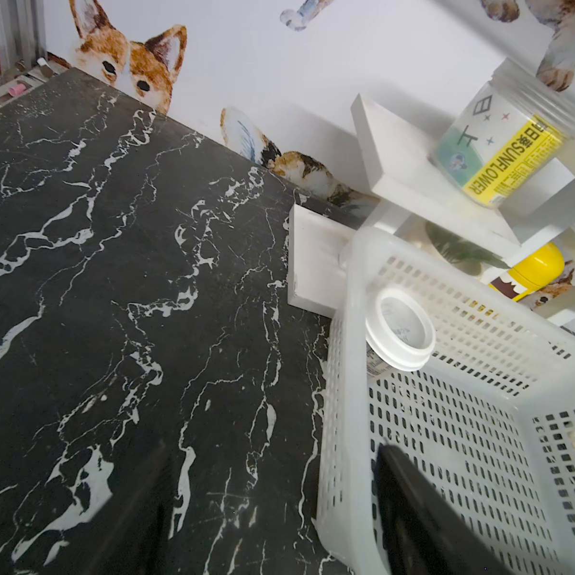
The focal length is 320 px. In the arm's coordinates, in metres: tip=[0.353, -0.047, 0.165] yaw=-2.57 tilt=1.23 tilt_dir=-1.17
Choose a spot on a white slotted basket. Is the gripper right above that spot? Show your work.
White slotted basket: at (341, 422)
Where the gripper would land: (172, 525)
Gap right in the picture ≈ 0.068 m
Gap up in the picture ≈ 0.038 m
Picture right, in the arm's axes = (cos(yaw), sin(yaw)) = (cos(-2.57), sin(-2.57)) = (-0.841, -0.541)
Picture up, in the arm's axes = (-sin(yaw), cos(yaw)) = (0.541, -0.841)
Move = gap right · picture right + gap up · picture up = 0.068 · (-0.841, -0.541) + 0.038 · (0.541, -0.841) = (-0.037, -0.069) m
New position = tip + move = (0.353, -0.047) + (-0.037, -0.069) = (0.316, -0.116) m
Length of the move = √((-0.037)² + (-0.069)²) = 0.078 m
Lined up (within 0.02 m)? 0.078 ≥ 0.02, so no
